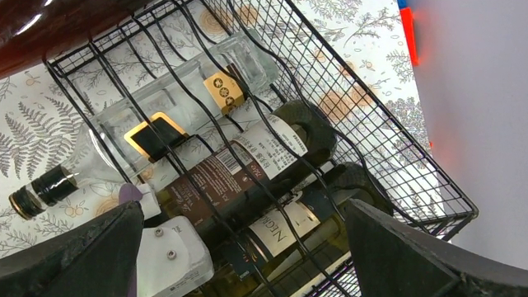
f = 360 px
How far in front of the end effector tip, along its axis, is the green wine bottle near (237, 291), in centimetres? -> roughly 2.7 centimetres
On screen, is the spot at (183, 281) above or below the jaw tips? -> below
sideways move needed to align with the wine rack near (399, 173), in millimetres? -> right 183 millimetres
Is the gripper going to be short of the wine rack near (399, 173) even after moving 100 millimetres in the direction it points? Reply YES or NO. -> YES
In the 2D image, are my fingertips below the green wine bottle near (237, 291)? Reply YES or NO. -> NO
